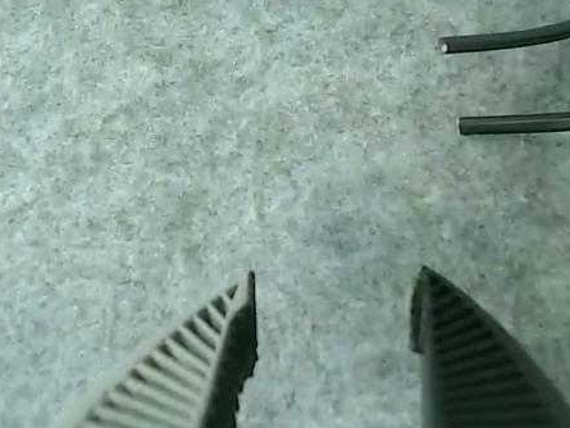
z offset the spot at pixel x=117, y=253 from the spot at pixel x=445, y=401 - 96 mm
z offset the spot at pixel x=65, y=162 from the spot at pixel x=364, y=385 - 33 mm
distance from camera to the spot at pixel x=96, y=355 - 180 mm
